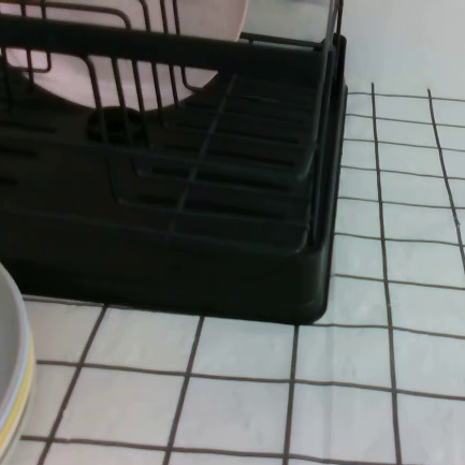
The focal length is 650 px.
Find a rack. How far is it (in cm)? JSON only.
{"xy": [192, 206], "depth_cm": 37.7}
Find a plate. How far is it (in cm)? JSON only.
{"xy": [204, 18], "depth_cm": 48.4}
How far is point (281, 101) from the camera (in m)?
0.531
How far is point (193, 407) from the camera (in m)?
0.315
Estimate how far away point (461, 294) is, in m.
0.396
